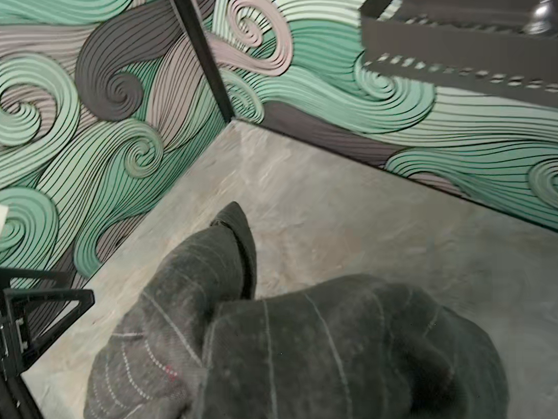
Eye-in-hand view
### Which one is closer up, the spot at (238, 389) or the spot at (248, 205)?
the spot at (238, 389)

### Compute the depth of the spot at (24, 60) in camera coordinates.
53.1 centimeters

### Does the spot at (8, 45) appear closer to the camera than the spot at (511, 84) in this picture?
no

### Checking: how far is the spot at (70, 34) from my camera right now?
57.3 centimeters

